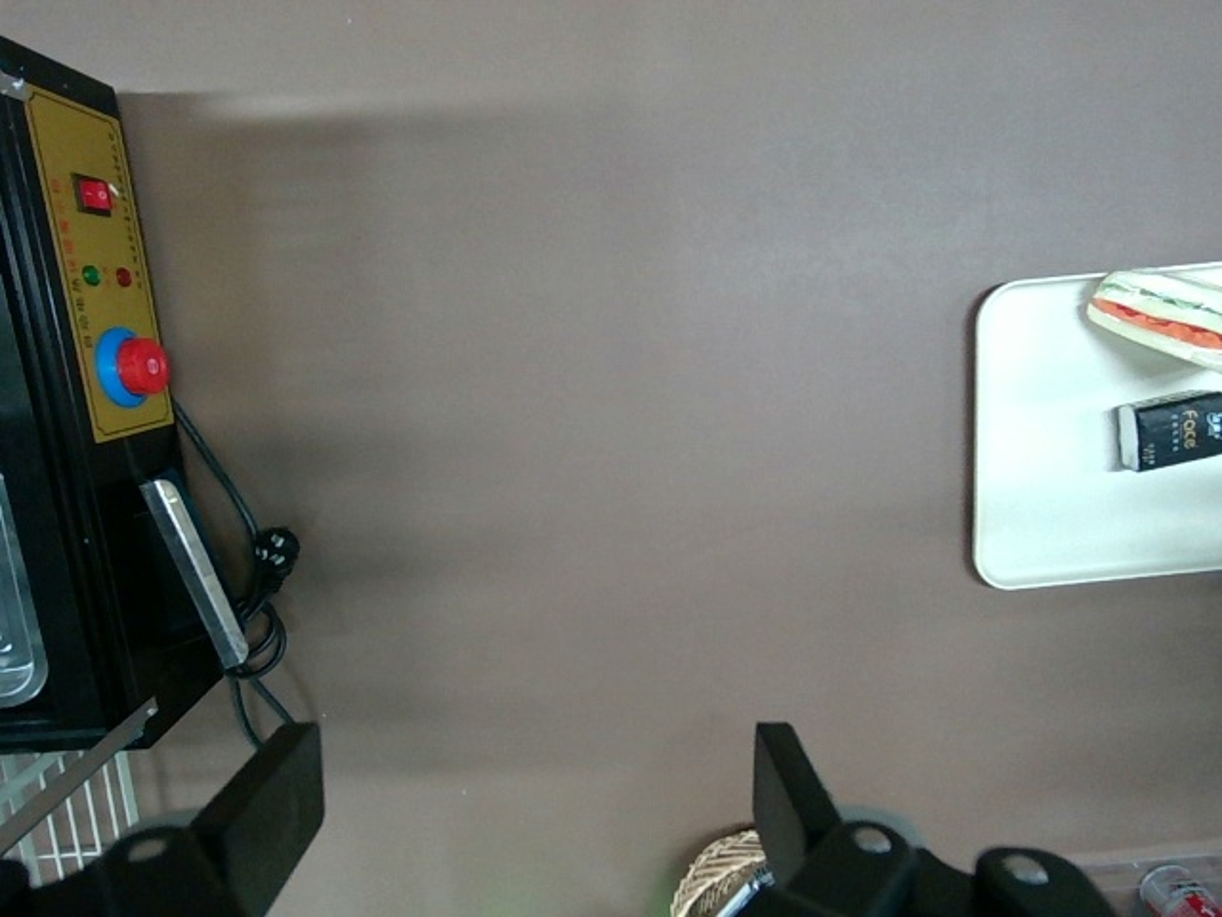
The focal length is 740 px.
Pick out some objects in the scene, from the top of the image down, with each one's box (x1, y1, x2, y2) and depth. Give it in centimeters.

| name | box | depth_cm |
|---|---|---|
| sandwich | [1086, 271, 1222, 371] | 53.7 |
| white tray | [974, 275, 1222, 588] | 61.7 |
| white wire rack | [0, 753, 139, 886] | 65.5 |

